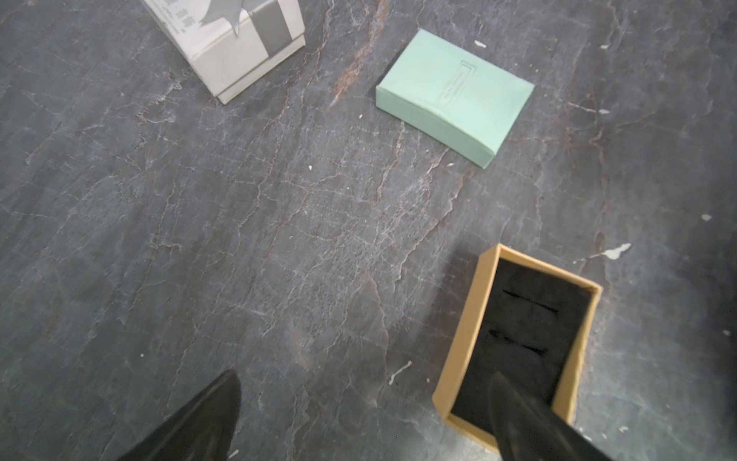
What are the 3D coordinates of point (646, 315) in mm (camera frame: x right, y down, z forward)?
(148, 41, 136)

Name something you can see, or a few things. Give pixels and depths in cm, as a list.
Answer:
- white gift box (239, 52): 16.0 cm

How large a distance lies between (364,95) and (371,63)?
25 mm

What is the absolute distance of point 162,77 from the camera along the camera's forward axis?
0.617 ft

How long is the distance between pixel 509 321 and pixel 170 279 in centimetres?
18.7

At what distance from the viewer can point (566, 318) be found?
119mm

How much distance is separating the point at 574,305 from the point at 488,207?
0.062 metres

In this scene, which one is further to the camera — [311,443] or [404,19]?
[404,19]

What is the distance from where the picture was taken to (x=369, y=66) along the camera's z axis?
0.183m

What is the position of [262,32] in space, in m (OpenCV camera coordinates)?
(-0.065, -0.117, 0.162)

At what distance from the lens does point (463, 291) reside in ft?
0.470

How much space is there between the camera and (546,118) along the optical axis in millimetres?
166

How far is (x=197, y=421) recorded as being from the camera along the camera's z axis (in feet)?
0.231

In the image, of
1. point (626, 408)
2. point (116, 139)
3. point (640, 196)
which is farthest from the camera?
point (116, 139)

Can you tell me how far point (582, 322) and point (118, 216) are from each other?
0.264 metres

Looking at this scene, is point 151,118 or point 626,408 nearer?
point 626,408

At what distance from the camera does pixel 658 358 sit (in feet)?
0.430

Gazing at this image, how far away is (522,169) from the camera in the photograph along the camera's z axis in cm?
15.9
